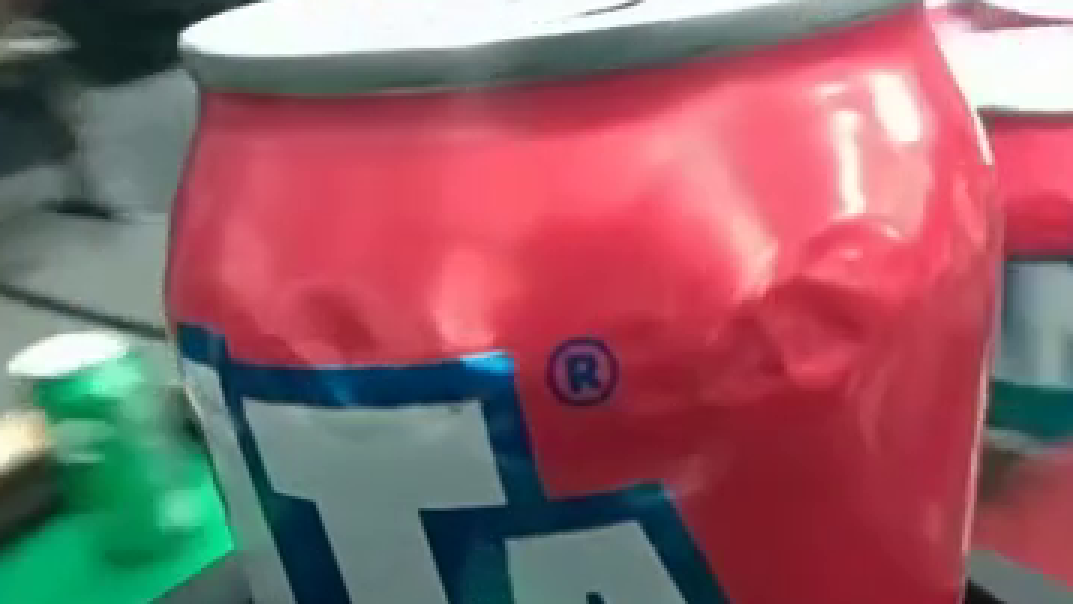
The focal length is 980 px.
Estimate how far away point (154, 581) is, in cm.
54.7
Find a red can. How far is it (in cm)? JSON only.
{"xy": [584, 449], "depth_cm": 5.9}
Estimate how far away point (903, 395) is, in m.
0.063
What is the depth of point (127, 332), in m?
3.120
